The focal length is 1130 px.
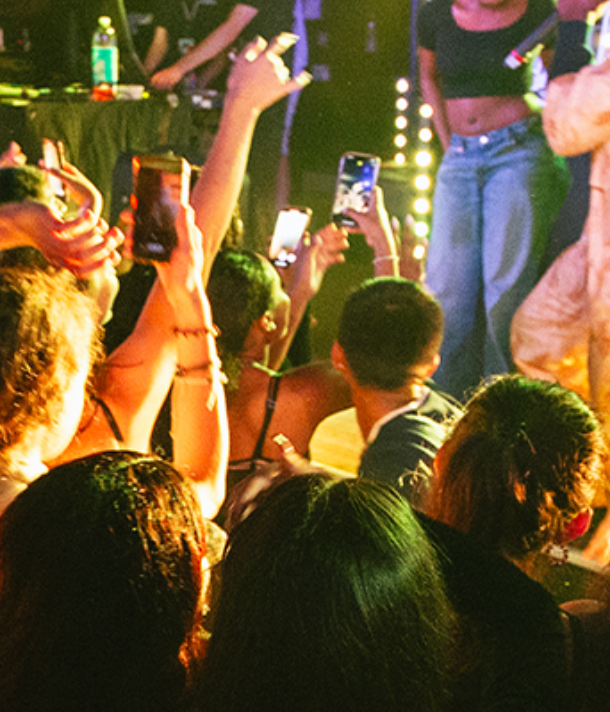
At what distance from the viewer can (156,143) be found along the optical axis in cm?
604

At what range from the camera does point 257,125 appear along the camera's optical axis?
19.8ft

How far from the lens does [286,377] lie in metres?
2.37

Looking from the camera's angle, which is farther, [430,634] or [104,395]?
[104,395]

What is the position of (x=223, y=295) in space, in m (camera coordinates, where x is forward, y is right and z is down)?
(2.30, -0.17, -0.12)

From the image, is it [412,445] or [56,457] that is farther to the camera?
[412,445]

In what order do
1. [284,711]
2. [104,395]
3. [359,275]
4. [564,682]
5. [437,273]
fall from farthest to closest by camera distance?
[359,275] > [437,273] > [104,395] > [564,682] > [284,711]

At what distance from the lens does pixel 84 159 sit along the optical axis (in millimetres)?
5800

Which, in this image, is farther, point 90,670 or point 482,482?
point 482,482

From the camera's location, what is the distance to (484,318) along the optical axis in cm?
410

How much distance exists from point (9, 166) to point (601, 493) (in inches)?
67.3

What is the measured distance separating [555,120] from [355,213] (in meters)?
0.58

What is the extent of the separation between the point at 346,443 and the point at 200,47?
11.3ft

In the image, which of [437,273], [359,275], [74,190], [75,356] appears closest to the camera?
[75,356]

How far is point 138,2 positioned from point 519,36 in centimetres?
542

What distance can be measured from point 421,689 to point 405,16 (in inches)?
252

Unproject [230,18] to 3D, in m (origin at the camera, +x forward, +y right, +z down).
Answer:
(5.99, -0.40, -1.79)

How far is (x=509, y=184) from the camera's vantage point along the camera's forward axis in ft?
12.9

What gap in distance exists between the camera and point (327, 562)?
0.93m

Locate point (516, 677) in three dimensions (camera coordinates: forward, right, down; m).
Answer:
(1.07, 0.20, 0.30)

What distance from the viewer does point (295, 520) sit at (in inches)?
37.2

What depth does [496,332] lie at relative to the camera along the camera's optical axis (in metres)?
3.92

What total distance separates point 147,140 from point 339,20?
172 centimetres
